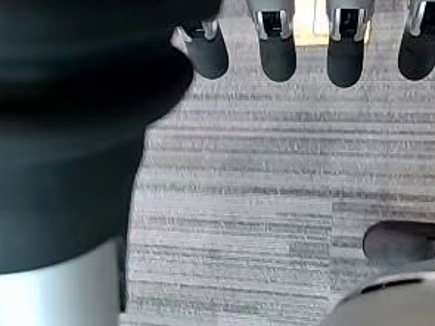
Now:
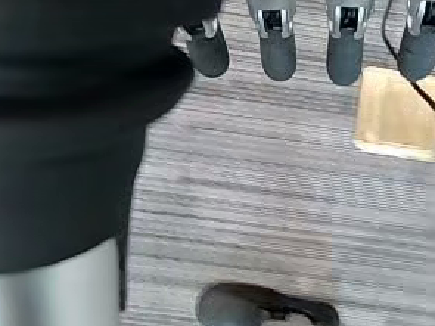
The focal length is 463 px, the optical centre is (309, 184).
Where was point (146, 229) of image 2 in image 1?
hidden
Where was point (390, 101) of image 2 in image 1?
out of view
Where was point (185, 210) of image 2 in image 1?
hidden
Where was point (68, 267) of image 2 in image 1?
on the gripper
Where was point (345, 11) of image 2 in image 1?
on the gripper
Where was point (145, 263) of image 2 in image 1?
hidden
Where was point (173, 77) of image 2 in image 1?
on the gripper
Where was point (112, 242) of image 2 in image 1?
on the gripper
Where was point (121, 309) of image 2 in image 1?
on the gripper
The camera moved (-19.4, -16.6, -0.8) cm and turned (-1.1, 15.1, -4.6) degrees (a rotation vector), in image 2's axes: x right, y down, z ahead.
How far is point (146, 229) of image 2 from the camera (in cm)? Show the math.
Match in image 1: hidden, so can't triangulate
Depth ≈ 56.4 cm
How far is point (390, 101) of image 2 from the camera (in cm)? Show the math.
Match in image 1: out of view, so can't triangulate
Depth ≈ 57.3 cm
